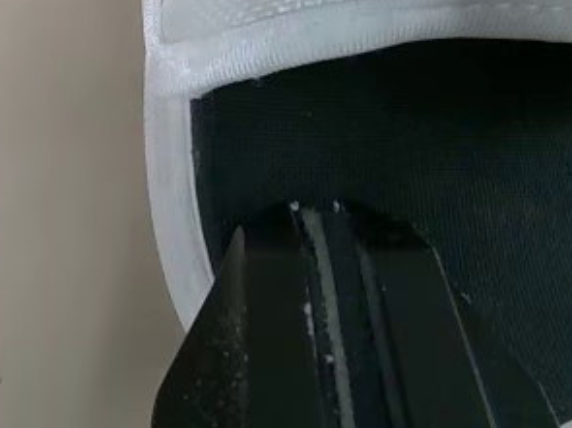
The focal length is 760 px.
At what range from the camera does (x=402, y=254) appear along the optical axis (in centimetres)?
7.5

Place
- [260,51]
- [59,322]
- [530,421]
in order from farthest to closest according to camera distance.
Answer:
[59,322], [260,51], [530,421]

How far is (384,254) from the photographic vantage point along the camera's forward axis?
75mm

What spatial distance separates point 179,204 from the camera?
98mm

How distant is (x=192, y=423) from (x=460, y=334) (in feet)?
0.079

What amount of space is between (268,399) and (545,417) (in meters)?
0.024

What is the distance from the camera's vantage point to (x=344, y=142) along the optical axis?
3.98 inches

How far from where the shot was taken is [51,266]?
11.2 centimetres

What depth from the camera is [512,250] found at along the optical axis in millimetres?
109

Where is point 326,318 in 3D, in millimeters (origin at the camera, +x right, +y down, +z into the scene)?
(3, 9, 67)

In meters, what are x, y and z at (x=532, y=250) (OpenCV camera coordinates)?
(0.035, 0.005, 0.110)

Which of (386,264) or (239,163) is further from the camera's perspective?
(239,163)

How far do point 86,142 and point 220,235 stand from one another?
0.036 metres

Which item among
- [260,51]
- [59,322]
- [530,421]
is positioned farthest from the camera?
[59,322]

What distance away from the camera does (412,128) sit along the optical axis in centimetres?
10.4

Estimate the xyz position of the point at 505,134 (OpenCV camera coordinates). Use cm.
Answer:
(3.1, -1.1, 11.0)

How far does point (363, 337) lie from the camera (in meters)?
0.066

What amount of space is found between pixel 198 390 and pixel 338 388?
0.012 m

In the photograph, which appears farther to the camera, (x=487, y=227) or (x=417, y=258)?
(x=487, y=227)

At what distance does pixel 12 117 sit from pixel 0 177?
0.034 ft

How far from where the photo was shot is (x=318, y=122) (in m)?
0.100

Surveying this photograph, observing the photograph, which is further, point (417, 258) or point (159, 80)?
point (159, 80)
